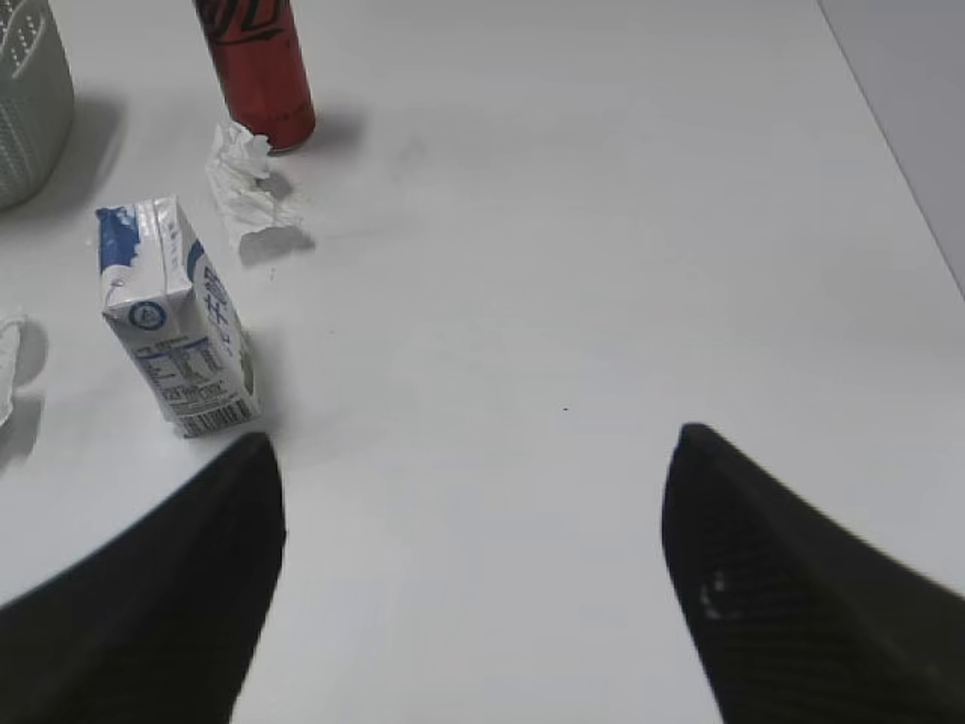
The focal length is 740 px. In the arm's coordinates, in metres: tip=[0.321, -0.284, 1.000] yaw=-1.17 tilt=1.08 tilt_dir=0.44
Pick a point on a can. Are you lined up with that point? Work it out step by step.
Can: pixel (258, 68)
Where the gripper would land if lowered vertically: below the image
Error right in the image ≈ -0.140 m
Error up in the image ≈ 0.359 m
Image right, in the arm's axes = (cos(yaw), sin(yaw)) = (cos(-1.17), sin(-1.17)) = (0.390, -0.921)
Image up, in the arm's axes = (-sin(yaw), cos(yaw)) = (0.921, 0.390)
Move = error right × image right + error up × image up = -0.140 × (0.390, -0.921) + 0.359 × (0.921, 0.390) = (0.276, 0.269) m
Goal = tip + move = (0.321, -0.284) + (0.276, 0.269) = (0.597, -0.015) m
Length of the move = √(0.276² + 0.269²) = 0.385 m
Lined up (within 0.02 m)? 0.385 ≥ 0.02, so no
